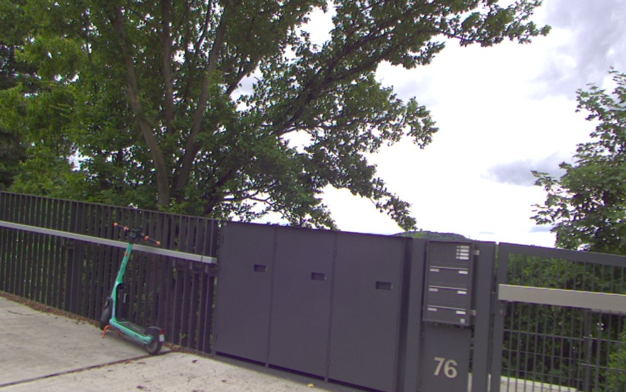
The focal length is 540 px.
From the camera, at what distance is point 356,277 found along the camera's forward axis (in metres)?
4.99

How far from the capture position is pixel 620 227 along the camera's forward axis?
26.9 ft

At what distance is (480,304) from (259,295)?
7.27ft

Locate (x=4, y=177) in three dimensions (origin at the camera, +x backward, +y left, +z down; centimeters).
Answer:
(-2148, 1186, -64)

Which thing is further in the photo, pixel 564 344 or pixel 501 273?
pixel 564 344

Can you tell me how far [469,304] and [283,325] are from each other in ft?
6.08

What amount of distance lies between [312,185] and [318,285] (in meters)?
5.59

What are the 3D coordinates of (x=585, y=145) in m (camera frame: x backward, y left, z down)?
(-9.93, -5.05, -0.90)

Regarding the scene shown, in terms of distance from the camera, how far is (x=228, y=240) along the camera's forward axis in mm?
5796

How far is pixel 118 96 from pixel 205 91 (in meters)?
1.72

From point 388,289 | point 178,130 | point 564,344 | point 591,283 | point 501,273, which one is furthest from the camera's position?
point 564,344

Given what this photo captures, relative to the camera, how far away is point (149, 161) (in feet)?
27.4

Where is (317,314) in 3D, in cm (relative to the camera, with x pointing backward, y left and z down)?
(-513, -5, 111)

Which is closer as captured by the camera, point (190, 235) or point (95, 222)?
point (190, 235)

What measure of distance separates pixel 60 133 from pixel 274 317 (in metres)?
6.44

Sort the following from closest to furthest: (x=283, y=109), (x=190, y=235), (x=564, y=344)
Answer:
(x=190, y=235) < (x=283, y=109) < (x=564, y=344)

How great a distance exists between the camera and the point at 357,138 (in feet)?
36.0

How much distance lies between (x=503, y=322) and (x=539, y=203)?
6.75m

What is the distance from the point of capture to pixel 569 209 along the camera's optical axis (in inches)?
371

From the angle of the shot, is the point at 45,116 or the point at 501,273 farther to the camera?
the point at 45,116

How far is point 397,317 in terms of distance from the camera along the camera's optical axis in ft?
15.5

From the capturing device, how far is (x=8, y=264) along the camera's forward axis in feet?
25.3

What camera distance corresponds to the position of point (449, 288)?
179 inches
